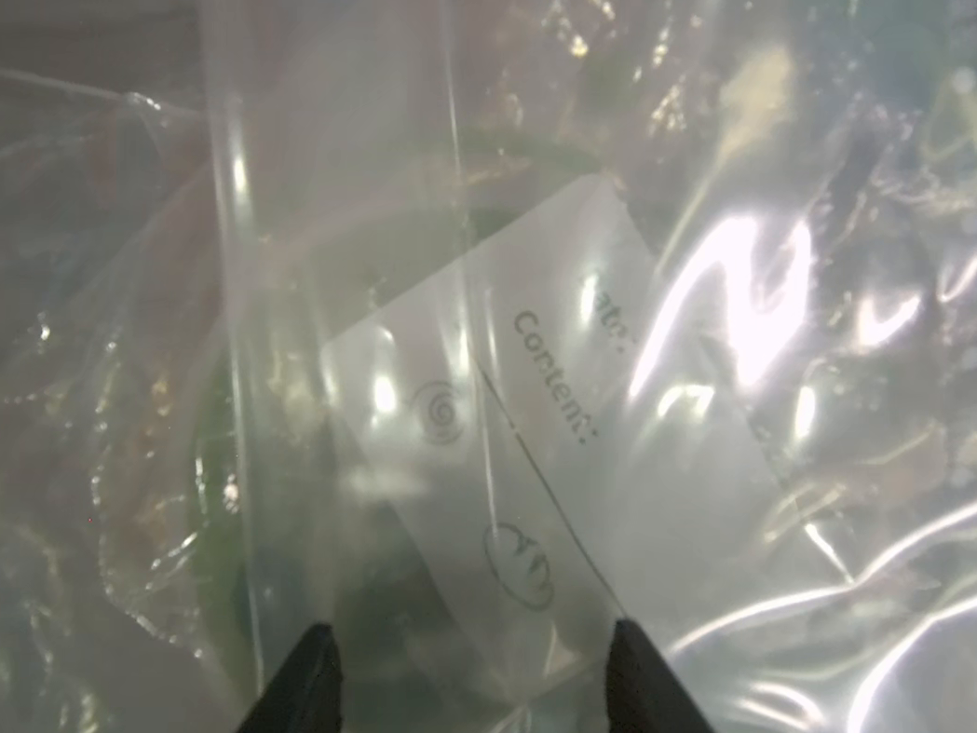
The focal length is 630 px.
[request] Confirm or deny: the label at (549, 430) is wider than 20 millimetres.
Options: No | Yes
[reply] Yes
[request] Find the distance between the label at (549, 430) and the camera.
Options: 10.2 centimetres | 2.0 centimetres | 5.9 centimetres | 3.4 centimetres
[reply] 10.2 centimetres
